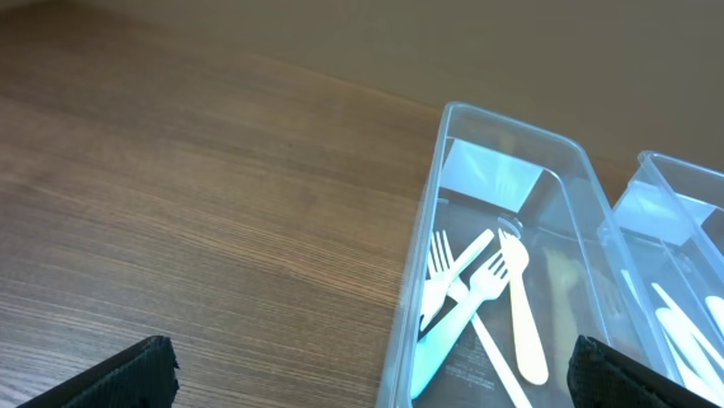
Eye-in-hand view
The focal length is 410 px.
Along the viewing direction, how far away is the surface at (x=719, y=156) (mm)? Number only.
576
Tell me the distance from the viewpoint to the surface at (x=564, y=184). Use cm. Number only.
37.5
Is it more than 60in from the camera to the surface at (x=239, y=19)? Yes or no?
No
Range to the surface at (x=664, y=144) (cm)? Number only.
58.1
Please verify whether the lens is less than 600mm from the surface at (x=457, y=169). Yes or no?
Yes
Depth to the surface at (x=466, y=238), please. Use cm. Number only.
38.8
